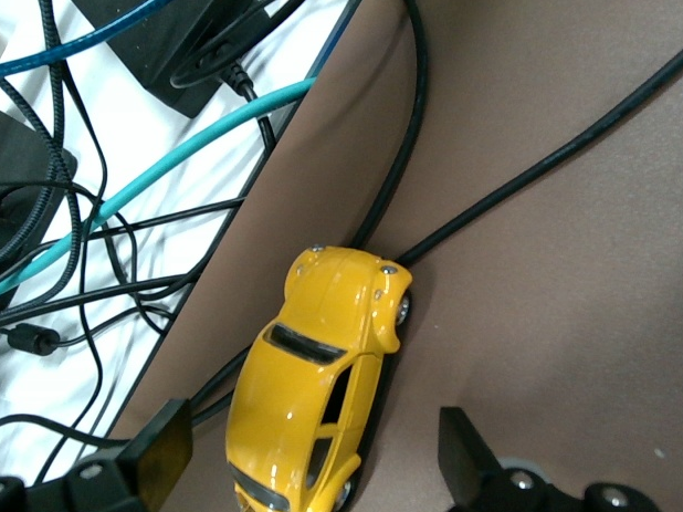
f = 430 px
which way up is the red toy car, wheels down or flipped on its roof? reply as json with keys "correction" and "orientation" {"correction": "the toy car is yellow, not red", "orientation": "wheels down"}
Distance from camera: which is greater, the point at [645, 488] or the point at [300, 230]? point at [300, 230]
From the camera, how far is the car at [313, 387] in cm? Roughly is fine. 14
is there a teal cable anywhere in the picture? yes, there's a teal cable on the left side.
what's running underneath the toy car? black cables are running under the toy car.
